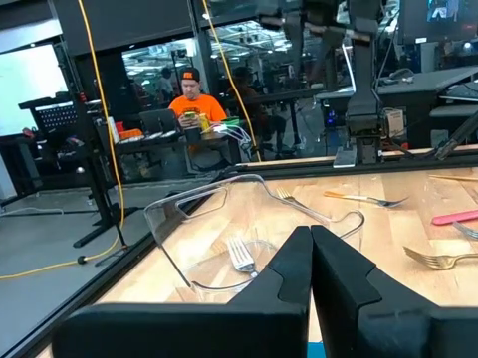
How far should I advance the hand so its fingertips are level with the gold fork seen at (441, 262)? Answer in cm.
Approximately 23.5 cm.
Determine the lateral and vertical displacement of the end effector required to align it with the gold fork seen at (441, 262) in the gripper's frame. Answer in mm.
Move the gripper 186 mm to the right and 167 mm down.
